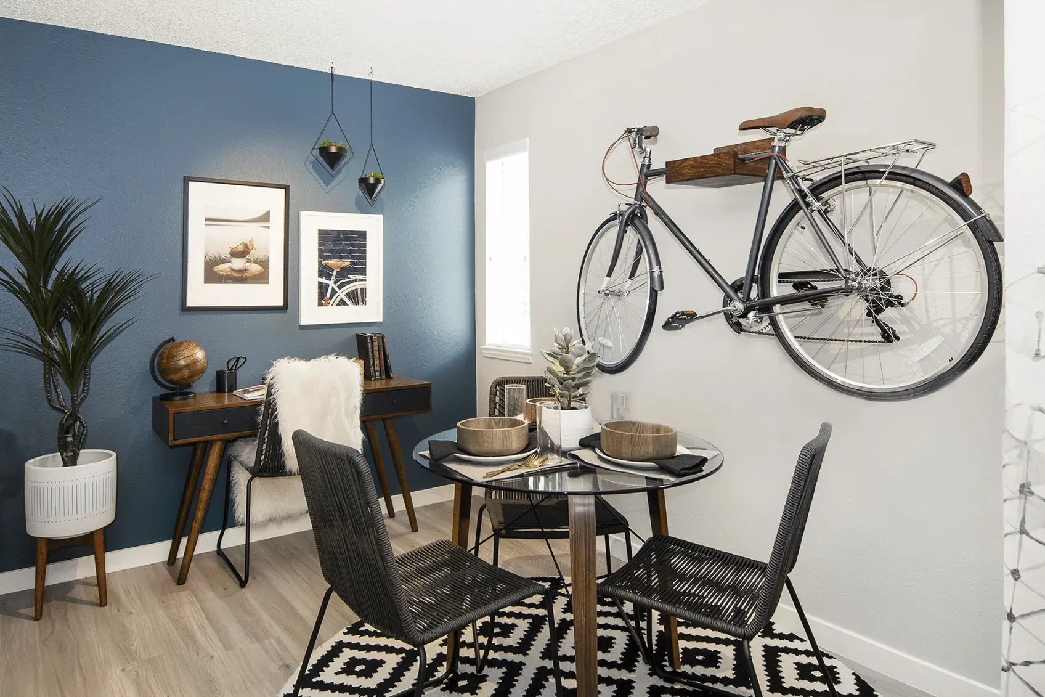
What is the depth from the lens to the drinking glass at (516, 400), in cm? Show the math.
Opposite edges: (515, 384), (515, 417)
Physical size parallel to the image plane ≈ 11.0 cm
Size in the image = 417 - 384 = 33 px
Focal length ≈ 670 px
Depth = focal length * physical size / size in the image = 670 * 11.0 / 33 = 223.3 cm
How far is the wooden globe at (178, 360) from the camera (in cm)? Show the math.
Opposite edges: (156, 362), (207, 362)
Physical size parallel to the image plane ≈ 23.9 cm
Size in the image = 207 - 156 = 51 px
Depth = focal length * physical size / size in the image = 670 * 23.9 / 51 = 314.0 cm
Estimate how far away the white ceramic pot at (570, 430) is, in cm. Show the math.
Opposite edges: (538, 423), (593, 424)
Physical size parallel to the image plane ≈ 17.5 cm
Size in the image = sqrt((593 - 538)^2 + (424 - 423)^2) = 55 px
Depth = focal length * physical size / size in the image = 670 * 17.5 / 55 = 213.2 cm
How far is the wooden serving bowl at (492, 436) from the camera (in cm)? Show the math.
Opposite edges: (456, 436), (527, 436)
Physical size parallel to the image plane ≈ 21.7 cm
Size in the image = 527 - 456 = 71 px
Depth = focal length * physical size / size in the image = 670 * 21.7 / 71 = 204.8 cm
